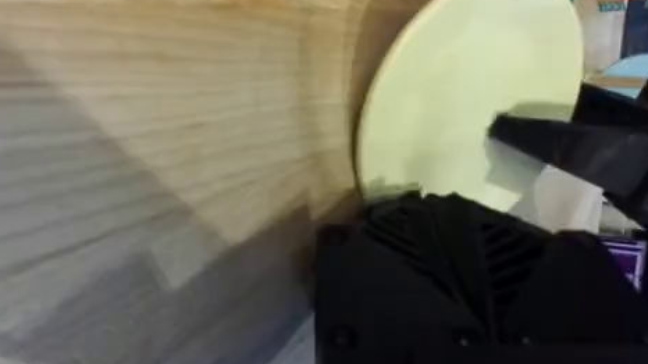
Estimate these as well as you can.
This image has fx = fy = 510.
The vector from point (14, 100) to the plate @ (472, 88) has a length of 160 mm.
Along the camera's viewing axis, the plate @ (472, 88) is 198 mm out.
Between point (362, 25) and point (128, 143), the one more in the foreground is point (128, 143).
